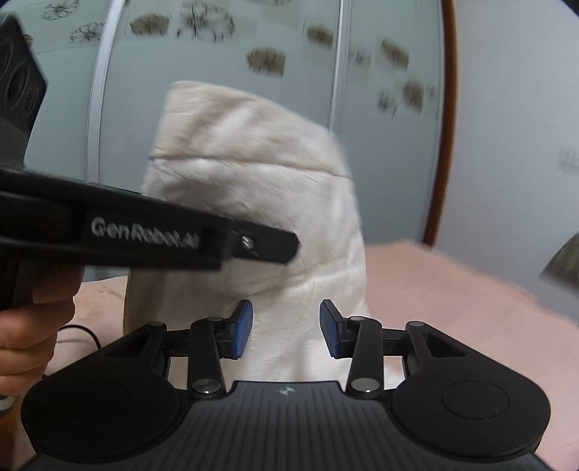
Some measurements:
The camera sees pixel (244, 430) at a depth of 4.3 cm.
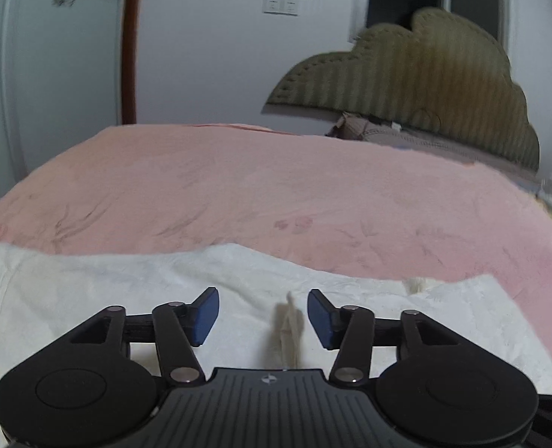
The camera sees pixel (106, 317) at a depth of 8.2 cm.
